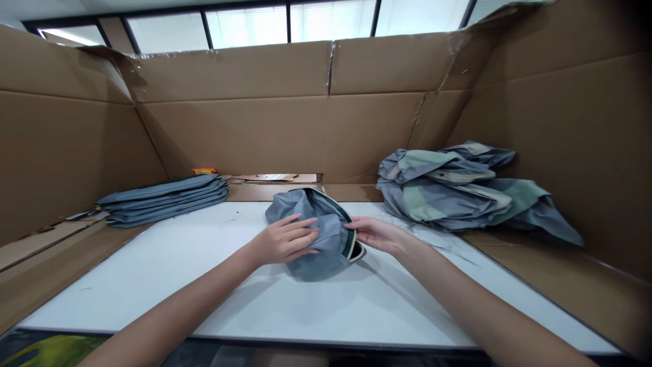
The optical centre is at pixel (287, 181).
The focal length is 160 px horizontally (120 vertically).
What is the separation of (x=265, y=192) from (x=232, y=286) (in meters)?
0.460

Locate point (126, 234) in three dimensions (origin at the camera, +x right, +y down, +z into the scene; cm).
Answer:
(-42.4, 18.5, 42.1)

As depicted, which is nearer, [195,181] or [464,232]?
[464,232]

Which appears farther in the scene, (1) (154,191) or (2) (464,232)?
(1) (154,191)

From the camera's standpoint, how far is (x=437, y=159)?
412 millimetres

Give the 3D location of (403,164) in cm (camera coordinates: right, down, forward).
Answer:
(35.1, -7.0, 48.1)

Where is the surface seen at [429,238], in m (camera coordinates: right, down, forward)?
(0.338, 0.177, 0.378)

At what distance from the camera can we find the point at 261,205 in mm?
570

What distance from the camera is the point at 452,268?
0.216 metres

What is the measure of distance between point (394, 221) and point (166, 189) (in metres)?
0.687

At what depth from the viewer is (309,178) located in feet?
2.465

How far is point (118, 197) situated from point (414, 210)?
81.1 cm

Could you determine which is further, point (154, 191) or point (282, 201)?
point (154, 191)

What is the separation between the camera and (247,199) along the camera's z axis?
0.614m

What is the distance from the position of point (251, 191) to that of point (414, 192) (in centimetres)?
57.2

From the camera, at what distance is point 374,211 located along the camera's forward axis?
494 mm

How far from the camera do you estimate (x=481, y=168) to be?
384 mm

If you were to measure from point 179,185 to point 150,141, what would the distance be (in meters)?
0.337

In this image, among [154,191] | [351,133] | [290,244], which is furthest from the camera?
[351,133]

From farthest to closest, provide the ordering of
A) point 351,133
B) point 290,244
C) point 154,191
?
point 351,133 > point 154,191 > point 290,244

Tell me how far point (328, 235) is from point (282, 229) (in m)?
0.076

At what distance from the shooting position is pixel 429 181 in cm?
48.6

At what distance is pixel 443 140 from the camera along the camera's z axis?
23.52 inches
